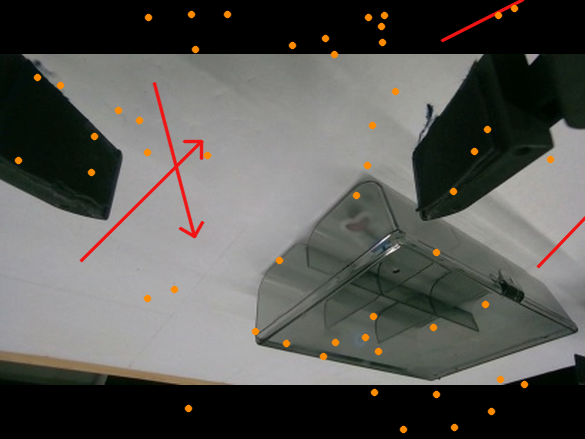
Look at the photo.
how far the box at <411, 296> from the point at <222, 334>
It's about 0.180 m.

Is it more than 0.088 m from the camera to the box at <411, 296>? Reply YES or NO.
YES

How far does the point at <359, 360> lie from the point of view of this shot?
About 0.234 m from the camera.

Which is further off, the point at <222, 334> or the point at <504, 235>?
The point at <222, 334> is further away.

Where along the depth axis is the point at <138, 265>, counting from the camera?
It's 0.207 m away.

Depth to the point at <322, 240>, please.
0.168 m, roughly.

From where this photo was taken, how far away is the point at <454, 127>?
It's roughly 0.067 m from the lens.

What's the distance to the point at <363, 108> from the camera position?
About 0.131 m from the camera.

